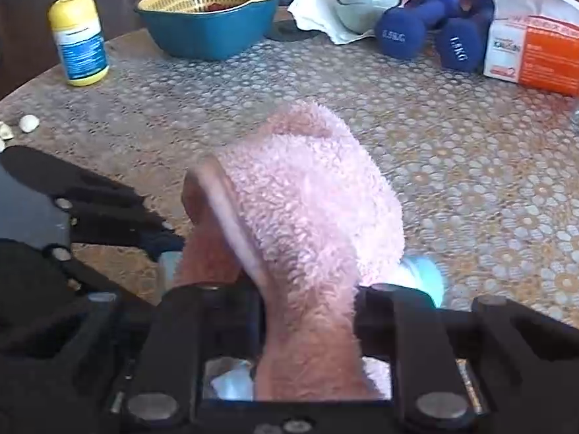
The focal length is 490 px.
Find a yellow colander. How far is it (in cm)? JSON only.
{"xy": [210, 17], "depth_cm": 54.4}
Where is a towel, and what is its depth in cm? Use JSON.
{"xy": [309, 201], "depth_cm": 11.2}
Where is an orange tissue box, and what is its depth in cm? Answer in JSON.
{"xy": [539, 49], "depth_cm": 48.8}
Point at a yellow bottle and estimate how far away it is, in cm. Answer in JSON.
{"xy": [78, 39], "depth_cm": 54.4}
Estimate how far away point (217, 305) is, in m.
0.095
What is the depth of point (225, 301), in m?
0.096
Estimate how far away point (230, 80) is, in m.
0.568
